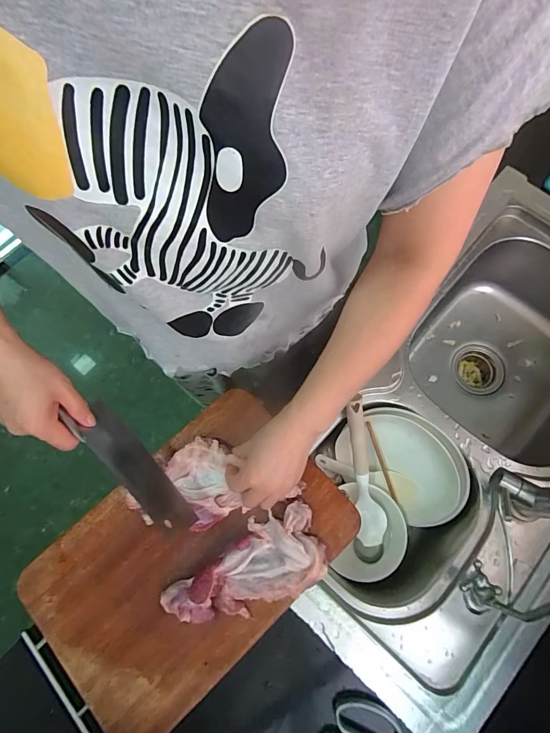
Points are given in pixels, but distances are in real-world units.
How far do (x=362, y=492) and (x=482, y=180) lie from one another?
1.630 feet

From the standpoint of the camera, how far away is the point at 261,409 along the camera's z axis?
557mm

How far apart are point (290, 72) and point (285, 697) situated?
0.755m

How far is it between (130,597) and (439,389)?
2.148 ft

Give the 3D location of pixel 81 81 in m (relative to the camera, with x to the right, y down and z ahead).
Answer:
(-0.090, -0.132, 0.175)

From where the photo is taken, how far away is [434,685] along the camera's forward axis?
0.473 m

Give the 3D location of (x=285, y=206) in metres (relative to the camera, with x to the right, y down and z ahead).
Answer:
(0.007, -0.099, 0.232)

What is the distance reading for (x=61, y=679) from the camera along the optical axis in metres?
0.461

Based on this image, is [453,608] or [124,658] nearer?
[124,658]

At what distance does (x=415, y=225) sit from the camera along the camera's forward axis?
1.078ft

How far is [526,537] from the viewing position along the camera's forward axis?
1.733 feet

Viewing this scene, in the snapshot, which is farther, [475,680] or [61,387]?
[475,680]

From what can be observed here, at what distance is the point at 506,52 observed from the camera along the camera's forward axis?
0.639 ft

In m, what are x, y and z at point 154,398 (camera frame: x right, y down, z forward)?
(-0.430, 0.115, 1.344)

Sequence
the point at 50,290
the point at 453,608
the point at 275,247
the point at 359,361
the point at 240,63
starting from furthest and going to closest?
the point at 50,290, the point at 453,608, the point at 359,361, the point at 275,247, the point at 240,63

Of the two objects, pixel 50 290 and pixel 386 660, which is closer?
pixel 386 660

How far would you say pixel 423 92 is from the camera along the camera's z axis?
0.662 feet

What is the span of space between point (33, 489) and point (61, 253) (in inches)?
47.73

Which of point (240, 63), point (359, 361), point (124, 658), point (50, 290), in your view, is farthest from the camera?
point (50, 290)

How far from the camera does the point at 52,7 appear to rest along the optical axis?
15.1cm

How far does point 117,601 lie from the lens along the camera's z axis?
1.550 feet

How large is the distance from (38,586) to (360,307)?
1.720 feet

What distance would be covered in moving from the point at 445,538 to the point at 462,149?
585mm
